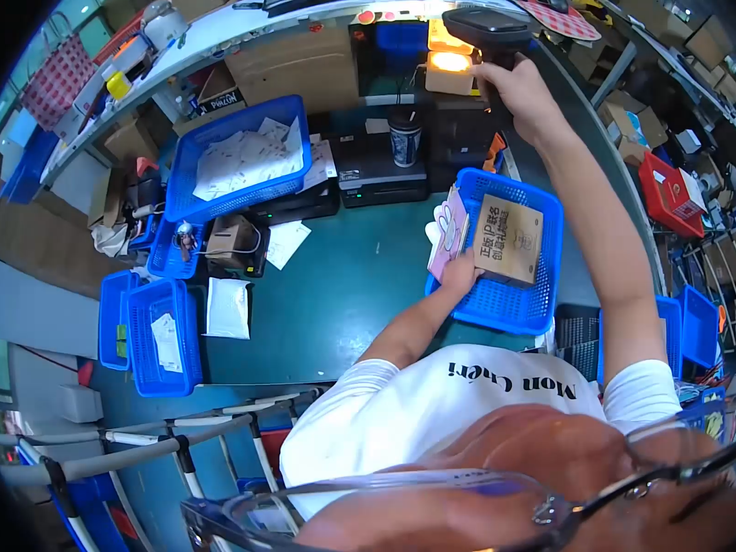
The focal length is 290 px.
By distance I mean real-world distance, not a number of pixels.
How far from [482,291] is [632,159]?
1.013m

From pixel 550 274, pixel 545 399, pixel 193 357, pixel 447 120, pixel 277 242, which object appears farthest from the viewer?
pixel 277 242

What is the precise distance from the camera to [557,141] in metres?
0.210

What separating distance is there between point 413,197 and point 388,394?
672 mm

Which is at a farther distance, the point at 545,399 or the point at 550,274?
the point at 550,274

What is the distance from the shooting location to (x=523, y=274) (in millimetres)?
662

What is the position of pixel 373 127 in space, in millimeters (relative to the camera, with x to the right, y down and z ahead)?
(9, -529, 919)

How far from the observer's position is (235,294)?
2.601 ft

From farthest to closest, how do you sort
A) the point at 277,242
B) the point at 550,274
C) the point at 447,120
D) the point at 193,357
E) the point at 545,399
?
the point at 277,242 > the point at 193,357 > the point at 550,274 > the point at 447,120 > the point at 545,399

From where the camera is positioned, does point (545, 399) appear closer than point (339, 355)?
Yes

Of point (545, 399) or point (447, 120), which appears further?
point (447, 120)

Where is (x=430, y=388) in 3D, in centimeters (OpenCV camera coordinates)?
(6.0, 11.1, 26.2)

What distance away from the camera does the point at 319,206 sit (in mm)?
802

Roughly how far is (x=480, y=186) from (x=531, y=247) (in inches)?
8.93

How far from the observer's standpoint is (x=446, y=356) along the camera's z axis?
1.031ft

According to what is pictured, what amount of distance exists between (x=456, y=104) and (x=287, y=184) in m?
0.465

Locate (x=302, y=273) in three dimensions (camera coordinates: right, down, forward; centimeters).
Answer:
(-19.0, -0.8, 81.7)

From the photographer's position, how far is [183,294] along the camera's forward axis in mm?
711

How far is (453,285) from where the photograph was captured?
0.619 meters

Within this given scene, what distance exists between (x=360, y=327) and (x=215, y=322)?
452 millimetres

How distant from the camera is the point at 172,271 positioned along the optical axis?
0.754m

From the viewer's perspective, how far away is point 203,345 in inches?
30.34

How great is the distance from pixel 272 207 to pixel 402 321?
0.534m
